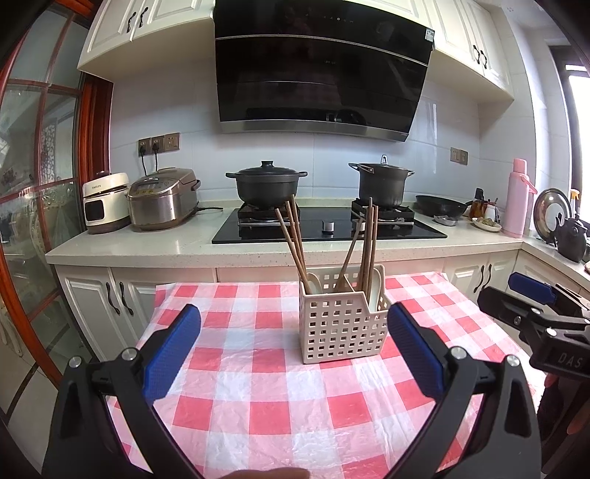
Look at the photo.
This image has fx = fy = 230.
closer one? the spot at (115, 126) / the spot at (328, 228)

Should be the spot at (328, 228).

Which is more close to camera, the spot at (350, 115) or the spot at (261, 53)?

The spot at (261, 53) is nearer the lens.

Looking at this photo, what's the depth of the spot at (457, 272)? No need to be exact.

The camera is 0.70 meters from the spot at (457, 272).

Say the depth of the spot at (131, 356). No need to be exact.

0.06 meters from the camera.

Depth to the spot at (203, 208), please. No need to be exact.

1.05 meters.

